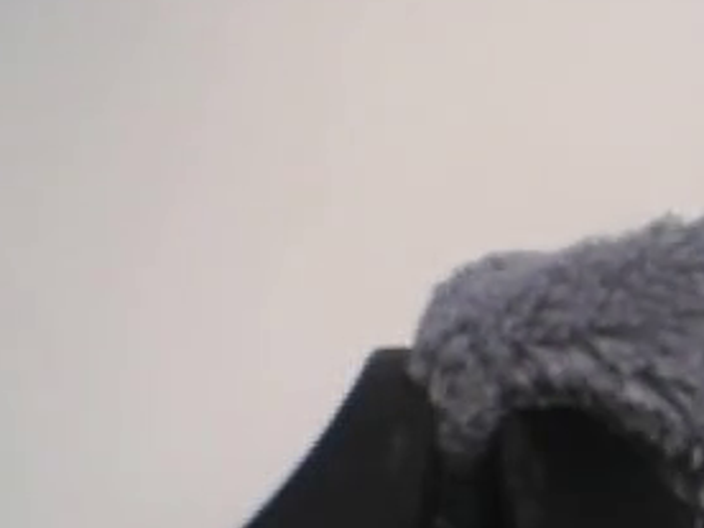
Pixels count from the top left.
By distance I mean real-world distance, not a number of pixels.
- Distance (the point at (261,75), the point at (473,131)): 144 mm.
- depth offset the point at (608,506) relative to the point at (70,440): -436 mm.
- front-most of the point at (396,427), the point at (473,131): The point at (396,427).
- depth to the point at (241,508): 454 mm.
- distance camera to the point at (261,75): 606 mm.
